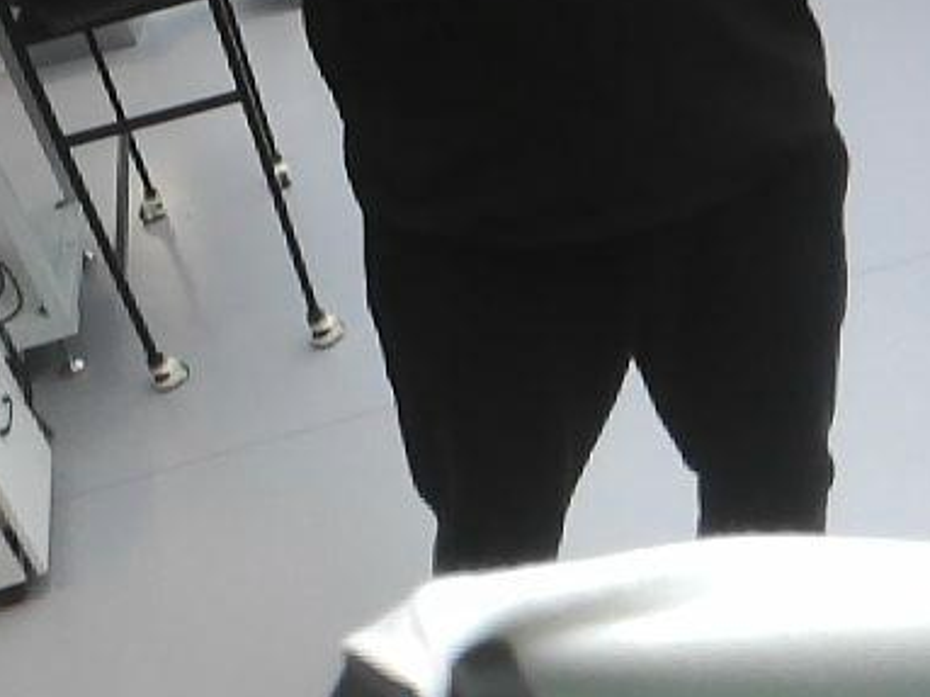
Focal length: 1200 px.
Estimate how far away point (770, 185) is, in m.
0.929
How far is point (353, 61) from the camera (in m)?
0.845
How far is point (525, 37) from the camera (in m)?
0.806
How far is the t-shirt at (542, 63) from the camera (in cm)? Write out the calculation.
Real size ≈ 36.7 cm
Edges: (330, 84), (820, 37)
Size in pixels = √((820 - 330)² + (84 - 37)²) = 492 px
Depth = focal length × real size / size in pixels = 1200 × 36.7 / 492 = 89.5 cm
